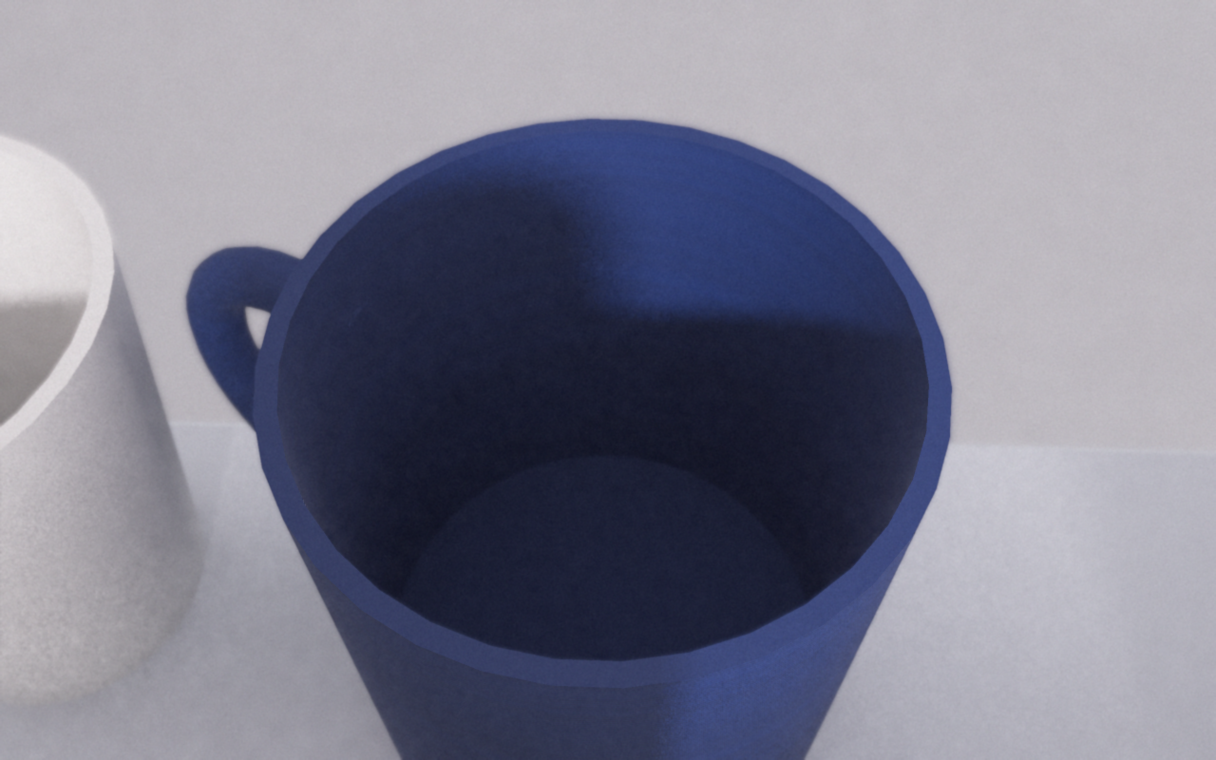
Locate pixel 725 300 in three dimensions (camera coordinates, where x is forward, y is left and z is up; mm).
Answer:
(194, -20, 14)

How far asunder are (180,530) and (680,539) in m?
0.10

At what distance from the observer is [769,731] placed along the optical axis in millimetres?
151

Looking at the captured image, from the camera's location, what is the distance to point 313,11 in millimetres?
1438

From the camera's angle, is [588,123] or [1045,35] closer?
[588,123]

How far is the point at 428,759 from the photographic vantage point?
169mm

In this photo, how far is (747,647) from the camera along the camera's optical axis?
4.83 inches

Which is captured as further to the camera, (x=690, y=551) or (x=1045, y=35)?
(x=1045, y=35)

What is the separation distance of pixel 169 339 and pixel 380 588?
1.01 meters

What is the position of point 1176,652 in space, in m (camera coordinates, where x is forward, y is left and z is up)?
(0.226, -0.115, -0.055)

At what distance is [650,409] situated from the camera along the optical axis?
0.23m

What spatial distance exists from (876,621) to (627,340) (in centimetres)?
7.9

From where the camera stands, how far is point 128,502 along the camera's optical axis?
0.612 ft

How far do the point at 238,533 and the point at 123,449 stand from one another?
2.56 inches

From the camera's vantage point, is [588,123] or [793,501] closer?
[588,123]

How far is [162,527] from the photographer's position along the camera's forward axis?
204mm

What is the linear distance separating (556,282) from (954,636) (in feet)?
0.36

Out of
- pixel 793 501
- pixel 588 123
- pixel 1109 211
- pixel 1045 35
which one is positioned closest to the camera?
pixel 588 123

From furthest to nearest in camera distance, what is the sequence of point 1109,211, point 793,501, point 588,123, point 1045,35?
point 1045,35 > point 1109,211 > point 793,501 > point 588,123

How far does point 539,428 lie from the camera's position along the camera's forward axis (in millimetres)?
234

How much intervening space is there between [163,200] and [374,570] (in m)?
1.16

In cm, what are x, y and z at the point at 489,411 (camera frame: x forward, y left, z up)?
(22.1, 2.3, -0.6)

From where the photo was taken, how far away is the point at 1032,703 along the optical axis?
219 millimetres
